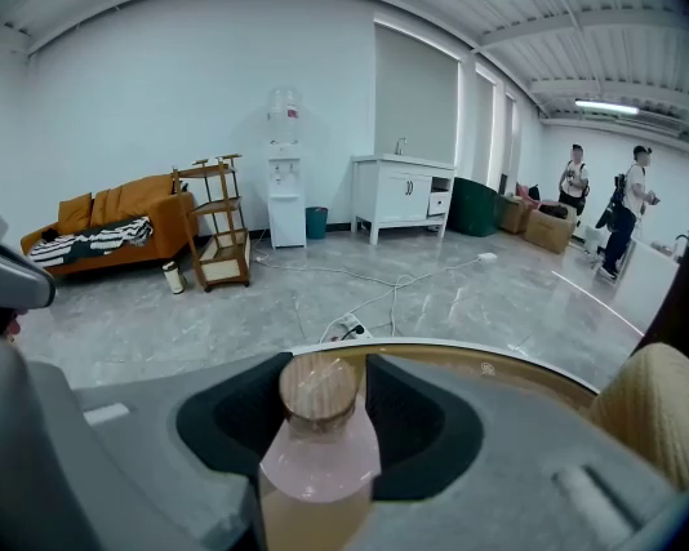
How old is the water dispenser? The photo can't show how old it is.
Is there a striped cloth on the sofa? Yes, there is.
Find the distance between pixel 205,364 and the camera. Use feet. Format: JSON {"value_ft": 1.9}
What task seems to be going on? A gripper seems to be picking up or placing a bottle with a wooden-looking cap.
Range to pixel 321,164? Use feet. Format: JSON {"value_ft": 5.5}
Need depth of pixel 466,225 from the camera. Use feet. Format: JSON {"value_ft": 7.1}
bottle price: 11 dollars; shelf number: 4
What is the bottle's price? The bottle's price is 11 dollars.
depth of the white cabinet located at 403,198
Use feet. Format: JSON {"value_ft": 5.4}
